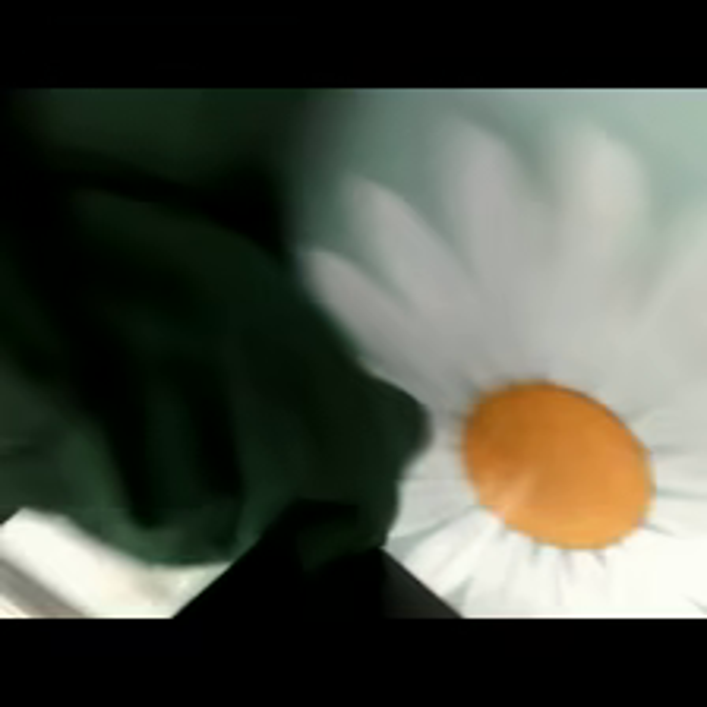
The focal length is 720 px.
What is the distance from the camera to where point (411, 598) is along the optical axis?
0.139 meters

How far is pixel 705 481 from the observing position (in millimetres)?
136

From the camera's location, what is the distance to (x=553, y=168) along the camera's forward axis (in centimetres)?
12.5
